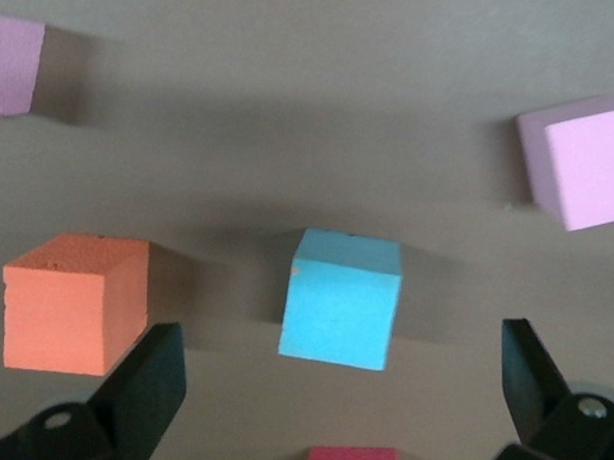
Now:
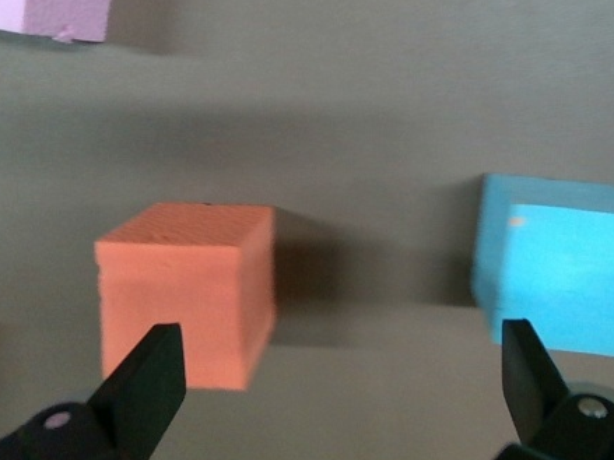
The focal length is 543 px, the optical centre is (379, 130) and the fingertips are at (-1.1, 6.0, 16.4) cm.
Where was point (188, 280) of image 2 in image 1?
[68, 297]
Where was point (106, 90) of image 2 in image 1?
[29, 148]
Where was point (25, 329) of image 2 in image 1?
out of view
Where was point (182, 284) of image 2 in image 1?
[63, 300]
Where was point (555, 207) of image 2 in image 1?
[322, 263]
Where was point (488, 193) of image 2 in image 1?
[300, 244]
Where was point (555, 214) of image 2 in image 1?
[322, 267]
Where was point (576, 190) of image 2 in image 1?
[360, 247]
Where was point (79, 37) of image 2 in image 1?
[7, 113]
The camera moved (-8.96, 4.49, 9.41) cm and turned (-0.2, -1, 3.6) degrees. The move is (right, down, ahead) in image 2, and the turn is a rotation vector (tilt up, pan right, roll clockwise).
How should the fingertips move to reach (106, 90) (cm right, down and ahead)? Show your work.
Match in image 1: (29, 148)
Lens distortion: small
Corrected for the turn = (29, 148) rotated by (0.2, 1, -3.6) degrees = (44, 167)
Parallax in y = 167 - 90 = 77 px
Pixels from centre = 167 - 130 = 37 px
Depth = (focal length * move down - pixels from centre * move ahead) / parallax = (543 * 4.49 - 37 * 9.41) / 77 = (2438.07 - 348.17) / 77 = 2089.9 / 77 = 27.1 cm
Right of the camera = (x - centre x) * depth / focal length = (106 - 379) * 27.1 / 543 = -13.6 cm
Down from the camera = (y - centre y) * depth / focal length = (90 - 130) * 27.1 / 543 = -2.0 cm
Offset = (right, down, depth) - fingertips = (-13.6, -2.0, 27.1) - (-1.1, 6.0, 16.4) = (-12.5, -8.0, 10.7) cm
Between the fingers? no
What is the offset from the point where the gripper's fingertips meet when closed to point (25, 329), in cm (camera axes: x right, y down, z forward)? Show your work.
Match in image 1: out of view, so can't triangulate
Estimated depth ≈ 28.3 cm
Right of the camera ≈ -18.7 cm
Down from the camera ≈ 10.5 cm
Offset = (right, down, depth) - fingertips = (-18.7, 10.5, 28.3) - (-1.1, 6.0, 16.4) = (-17.6, 4.5, 11.9) cm
Between the fingers? no
